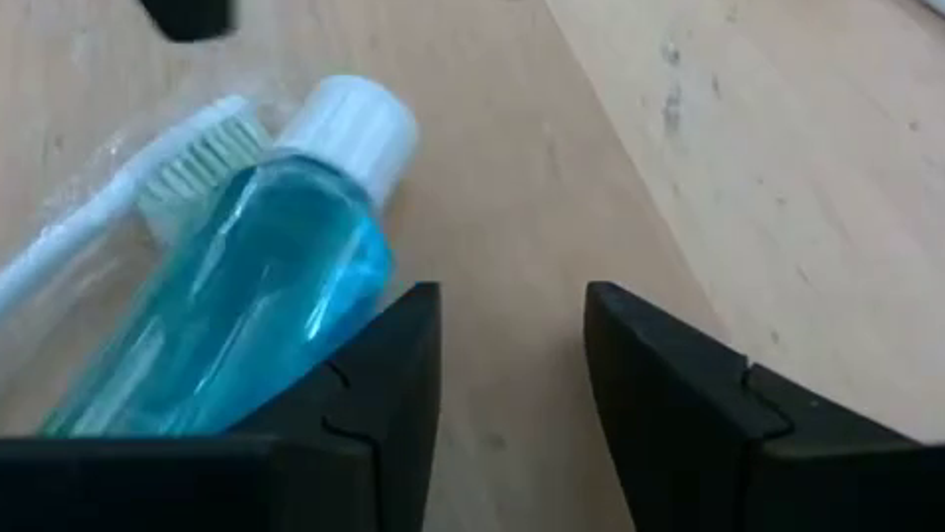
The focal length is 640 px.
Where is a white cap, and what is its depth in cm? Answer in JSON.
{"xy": [352, 131], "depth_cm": 10.9}
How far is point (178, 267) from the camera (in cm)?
9.9
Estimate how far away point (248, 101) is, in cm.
14.0
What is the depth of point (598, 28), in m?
0.159
